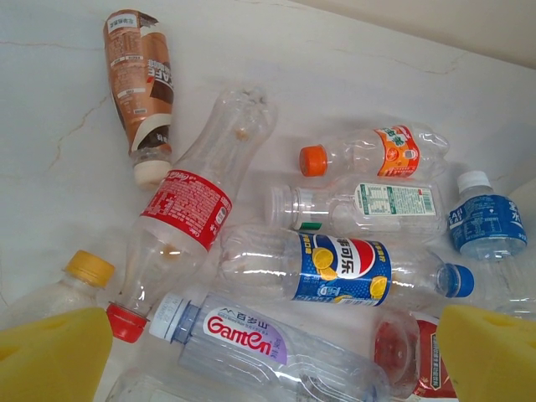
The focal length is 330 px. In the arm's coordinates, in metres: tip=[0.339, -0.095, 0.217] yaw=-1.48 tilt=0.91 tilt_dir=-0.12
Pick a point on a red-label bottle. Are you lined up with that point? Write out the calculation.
Red-label bottle: pixel (188, 205)
Going straight down, the gripper lands at: (219, 340)
Offset right in the image ≈ -0.029 m
Offset up in the image ≈ 0.093 m
Image right, in the arm's axes = (cos(yaw), sin(yaw)) = (cos(-1.48), sin(-1.48)) = (0.091, -0.996)
Image up, in the arm's axes = (-sin(yaw), cos(yaw)) = (0.996, 0.091)
Move = offset right * image right + offset up * image up = -0.029 * (0.091, -0.996) + 0.093 * (0.996, 0.091) = (0.090, 0.037) m
Target = tip + move = (0.339, -0.095) + (0.090, 0.037) = (0.429, -0.058) m
Distance to move = sqrt(0.090^2 + 0.037^2) = 0.097 m
Lined up (within 0.02 m)? 0.097 >= 0.02, so no
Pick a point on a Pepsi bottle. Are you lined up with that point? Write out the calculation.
Pepsi bottle: pixel (343, 268)
Going straight down, the gripper lands at: (219, 340)
Offset right in the image ≈ 0.093 m
Offset up in the image ≈ 0.052 m
Image right, in the arm's axes = (cos(yaw), sin(yaw)) = (cos(-1.48), sin(-1.48)) = (0.091, -0.996)
Image up, in the arm's axes = (-sin(yaw), cos(yaw)) = (0.996, 0.091)
Move = offset right * image right + offset up * image up = 0.093 * (0.091, -0.996) + 0.052 * (0.996, 0.091) = (0.060, -0.088) m
Target = tip + move = (0.339, -0.095) + (0.060, -0.088) = (0.399, -0.183) m
Distance to move = sqrt(0.060^2 + (-0.088)^2) = 0.107 m
Lined up (within 0.02 m)? 0.107 >= 0.02, so no
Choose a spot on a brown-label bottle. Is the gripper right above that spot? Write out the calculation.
Brown-label bottle: pixel (138, 75)
Going straight down, the gripper lands at: (219, 340)
Offset right in the image ≈ -0.083 m
Offset up in the image ≈ 0.214 m
Image right, in the arm's axes = (cos(yaw), sin(yaw)) = (cos(-1.48), sin(-1.48)) = (0.091, -0.996)
Image up, in the arm's axes = (-sin(yaw), cos(yaw)) = (0.996, 0.091)
Move = offset right * image right + offset up * image up = -0.083 * (0.091, -0.996) + 0.214 * (0.996, 0.091) = (0.206, 0.102) m
Target = tip + move = (0.339, -0.095) + (0.206, 0.102) = (0.545, 0.007) m
Distance to move = sqrt(0.206^2 + 0.102^2) = 0.230 m
Lined up (within 0.02 m)? 0.230 >= 0.02, so no
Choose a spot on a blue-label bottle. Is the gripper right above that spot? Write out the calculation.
Blue-label bottle: pixel (484, 224)
Going straight down, the gripper lands at: (219, 340)
Offset right in the image ≈ 0.245 m
Offset up in the image ≈ 0.100 m
Image right, in the arm's axes = (cos(yaw), sin(yaw)) = (cos(-1.48), sin(-1.48)) = (0.091, -0.996)
Image up, in the arm's axes = (-sin(yaw), cos(yaw)) = (0.996, 0.091)
Move = offset right * image right + offset up * image up = 0.245 * (0.091, -0.996) + 0.100 * (0.996, 0.091) = (0.122, -0.235) m
Target = tip + move = (0.339, -0.095) + (0.122, -0.235) = (0.461, -0.330) m
Distance to move = sqrt(0.122^2 + (-0.235)^2) = 0.265 m
Lined up (within 0.02 m)? 0.265 >= 0.02, so no
